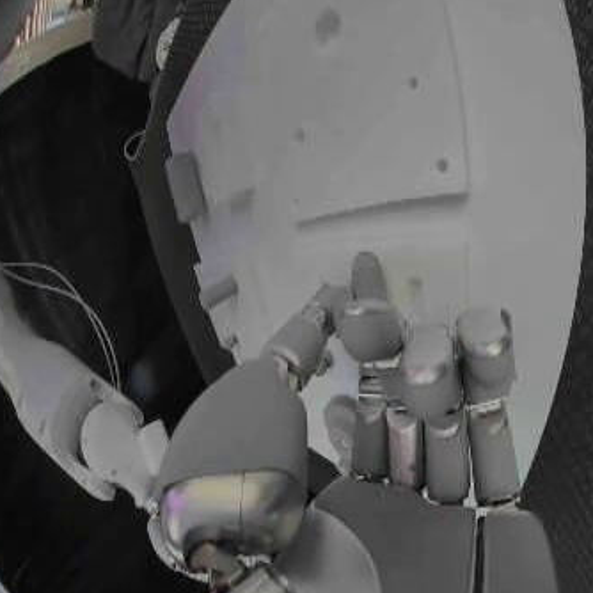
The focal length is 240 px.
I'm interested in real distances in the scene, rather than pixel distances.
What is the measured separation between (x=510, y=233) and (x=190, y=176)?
0.904 feet

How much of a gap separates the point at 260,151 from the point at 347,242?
0.302ft

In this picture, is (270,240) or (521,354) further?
(270,240)

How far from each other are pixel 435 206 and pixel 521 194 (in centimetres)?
3.9

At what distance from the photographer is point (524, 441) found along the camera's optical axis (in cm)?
8.7

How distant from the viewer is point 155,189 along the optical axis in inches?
16.31

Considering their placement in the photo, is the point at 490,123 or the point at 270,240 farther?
the point at 270,240

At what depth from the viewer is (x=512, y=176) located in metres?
0.069

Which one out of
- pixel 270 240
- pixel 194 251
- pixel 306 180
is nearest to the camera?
pixel 306 180

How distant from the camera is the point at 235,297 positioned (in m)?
0.250

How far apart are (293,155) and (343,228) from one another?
0.159ft

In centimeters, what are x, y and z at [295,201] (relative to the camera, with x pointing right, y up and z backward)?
(-0.2, 4.8, -15.2)

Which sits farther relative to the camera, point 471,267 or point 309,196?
point 309,196

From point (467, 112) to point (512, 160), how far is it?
0.025m

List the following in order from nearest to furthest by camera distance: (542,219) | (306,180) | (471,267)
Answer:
(542,219)
(471,267)
(306,180)

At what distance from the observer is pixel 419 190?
0.094m

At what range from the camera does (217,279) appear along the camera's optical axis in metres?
0.274

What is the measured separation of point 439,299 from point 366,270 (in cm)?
3.8

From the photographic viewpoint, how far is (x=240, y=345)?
286 millimetres

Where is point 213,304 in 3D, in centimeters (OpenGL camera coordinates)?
(-7.8, -0.5, -22.6)

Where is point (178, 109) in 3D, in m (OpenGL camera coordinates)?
(-0.151, 0.185, -0.258)

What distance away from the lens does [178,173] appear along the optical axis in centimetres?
23.7

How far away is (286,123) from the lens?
0.142 metres
